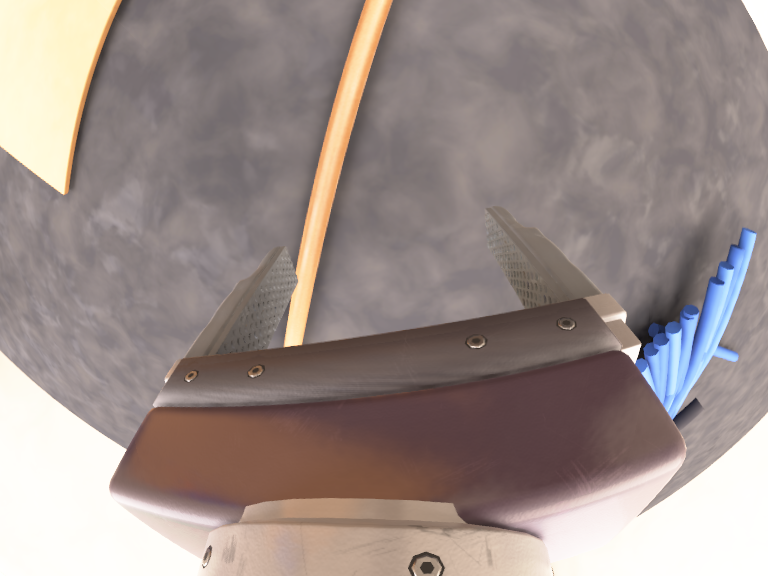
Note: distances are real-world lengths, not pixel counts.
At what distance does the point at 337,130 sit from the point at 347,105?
0.057ft

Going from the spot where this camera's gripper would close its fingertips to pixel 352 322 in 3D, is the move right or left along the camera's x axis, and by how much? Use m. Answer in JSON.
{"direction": "left", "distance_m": 0.029}

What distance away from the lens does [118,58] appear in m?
0.17

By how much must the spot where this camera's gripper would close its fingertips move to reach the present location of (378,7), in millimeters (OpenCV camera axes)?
(-5, -144, -31)

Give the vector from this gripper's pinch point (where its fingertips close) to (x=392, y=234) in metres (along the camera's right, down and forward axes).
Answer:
(0.005, -0.016, 0.062)

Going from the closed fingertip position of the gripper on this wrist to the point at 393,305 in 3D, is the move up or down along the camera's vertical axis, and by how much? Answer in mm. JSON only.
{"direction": "down", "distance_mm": 38}

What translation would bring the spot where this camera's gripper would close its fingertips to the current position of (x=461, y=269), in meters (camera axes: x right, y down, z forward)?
(0.059, 0.009, 0.076)

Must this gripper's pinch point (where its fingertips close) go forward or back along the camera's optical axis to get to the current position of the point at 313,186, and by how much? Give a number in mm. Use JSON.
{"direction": "forward", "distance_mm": 34}

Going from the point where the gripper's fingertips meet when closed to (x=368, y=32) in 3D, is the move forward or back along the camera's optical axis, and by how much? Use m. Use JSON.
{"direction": "back", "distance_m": 0.023}

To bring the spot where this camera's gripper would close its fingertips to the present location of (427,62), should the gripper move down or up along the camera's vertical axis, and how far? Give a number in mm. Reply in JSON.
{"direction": "up", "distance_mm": 122}

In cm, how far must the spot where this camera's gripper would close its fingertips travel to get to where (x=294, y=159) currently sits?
9.8

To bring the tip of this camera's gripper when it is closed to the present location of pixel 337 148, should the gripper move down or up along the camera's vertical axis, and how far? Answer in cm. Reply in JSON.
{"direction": "up", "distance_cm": 6.5}

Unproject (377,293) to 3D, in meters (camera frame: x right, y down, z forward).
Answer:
(-0.005, 0.004, 0.273)

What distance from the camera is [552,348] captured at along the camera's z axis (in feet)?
0.20

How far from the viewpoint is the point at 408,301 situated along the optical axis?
0.28m

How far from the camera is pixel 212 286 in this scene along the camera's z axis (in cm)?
27.3

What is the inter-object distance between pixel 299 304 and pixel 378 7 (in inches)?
8.65

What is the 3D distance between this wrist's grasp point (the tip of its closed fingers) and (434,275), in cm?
8.9

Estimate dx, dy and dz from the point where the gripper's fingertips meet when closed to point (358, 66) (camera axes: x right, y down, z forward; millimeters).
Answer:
(-17, -110, -11)
